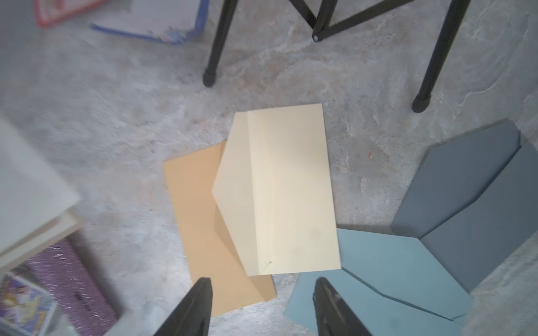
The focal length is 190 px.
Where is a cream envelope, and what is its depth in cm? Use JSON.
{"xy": [271, 187], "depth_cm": 27.8}
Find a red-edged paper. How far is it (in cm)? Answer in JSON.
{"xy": [53, 11], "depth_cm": 30.8}
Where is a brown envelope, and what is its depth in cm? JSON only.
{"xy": [213, 261], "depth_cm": 27.1}
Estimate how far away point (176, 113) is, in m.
0.29
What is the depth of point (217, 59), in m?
0.24
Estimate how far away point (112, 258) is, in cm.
27.5
